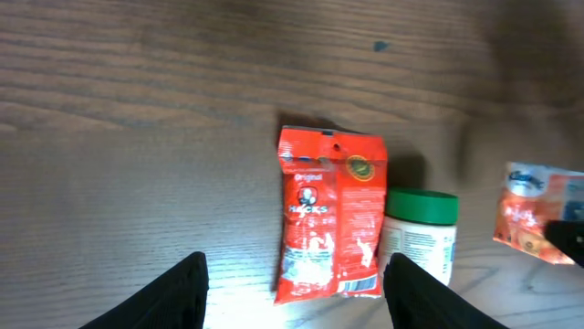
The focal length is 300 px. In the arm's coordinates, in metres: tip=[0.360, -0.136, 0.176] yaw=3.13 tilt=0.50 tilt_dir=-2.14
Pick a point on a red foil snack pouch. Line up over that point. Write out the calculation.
Red foil snack pouch: pixel (333, 161)
Going straight down, the gripper lands at: (237, 193)
Offset right in the picture ≈ 0.083 m
Offset up in the picture ≈ 0.031 m
Picture right, in the arm's axes = (cos(yaw), sin(yaw)) = (cos(3.13), sin(3.13)) = (-1.000, 0.012)
Picture up, in the arm's axes = (-sin(yaw), cos(yaw)) = (-0.012, -1.000)
Move = offset right × picture right + offset up × picture up = 0.083 × (-1.000, 0.012) + 0.031 × (-0.012, -1.000) = (-0.083, -0.030) m
Target = tip + move = (0.360, -0.136) + (-0.083, -0.030) = (0.277, -0.166) m
Distance to move = √((-0.083)² + (-0.030)²) = 0.088 m
Lined up already (within 0.02 m)? 0.088 ≥ 0.02, so no
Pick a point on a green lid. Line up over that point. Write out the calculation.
Green lid: pixel (418, 206)
Going straight down, the gripper lands at: (237, 193)
Offset right in the picture ≈ 0.149 m
Offset up in the picture ≈ -0.007 m
Picture right, in the arm's axes = (cos(yaw), sin(yaw)) = (cos(3.13), sin(3.13)) = (-1.000, 0.012)
Picture up, in the arm's axes = (-sin(yaw), cos(yaw)) = (-0.012, -1.000)
Move = offset right × picture right + offset up × picture up = 0.149 × (-1.000, 0.012) + (-0.007) × (-0.012, -1.000) = (-0.149, 0.009) m
Target = tip + move = (0.360, -0.136) + (-0.149, 0.009) = (0.211, -0.127) m
Distance to move = √((-0.149)² + 0.009²) = 0.149 m
Lined up already (within 0.02 m)? 0.149 ≥ 0.02, so no
